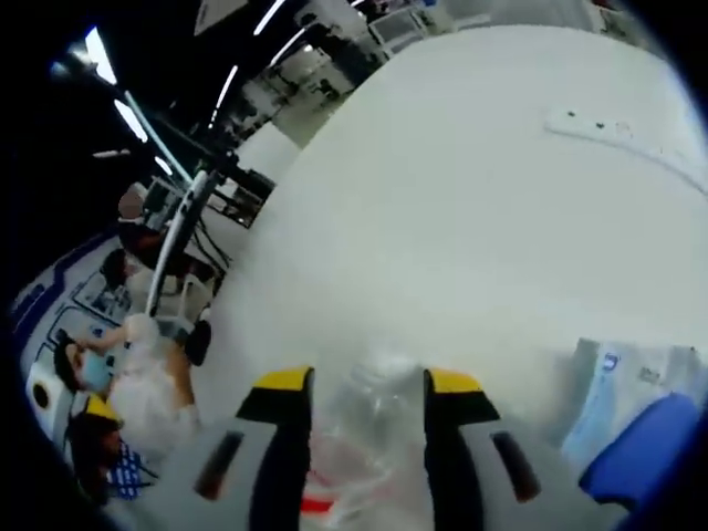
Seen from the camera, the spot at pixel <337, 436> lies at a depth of 14.1 cm.
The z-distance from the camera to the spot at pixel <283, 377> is 8.7 cm.
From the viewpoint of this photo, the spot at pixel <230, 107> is 358.5 cm away.
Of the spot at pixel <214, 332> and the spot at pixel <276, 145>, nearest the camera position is the spot at pixel <214, 332>.
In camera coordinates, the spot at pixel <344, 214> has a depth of 24.7 cm.
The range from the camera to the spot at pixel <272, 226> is 35.8 cm.
